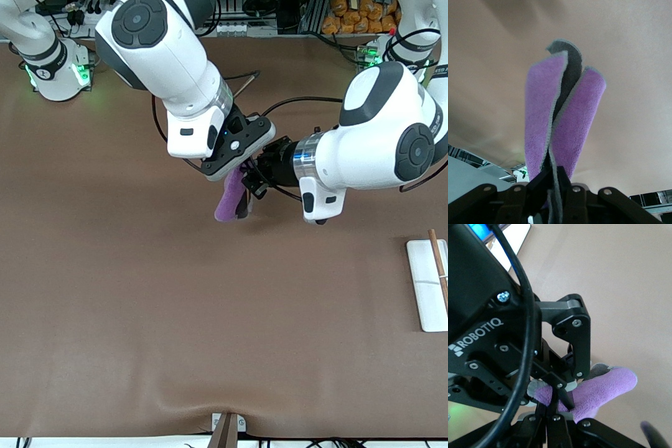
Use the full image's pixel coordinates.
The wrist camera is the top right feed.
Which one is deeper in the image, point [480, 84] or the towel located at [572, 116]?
point [480, 84]
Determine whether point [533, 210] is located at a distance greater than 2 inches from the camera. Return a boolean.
true
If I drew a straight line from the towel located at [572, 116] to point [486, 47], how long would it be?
approx. 35.1 centimeters
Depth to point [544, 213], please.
approx. 12.9 centimeters
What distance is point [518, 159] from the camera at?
approx. 84.5 centimeters
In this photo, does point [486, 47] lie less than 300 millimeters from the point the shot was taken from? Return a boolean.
false
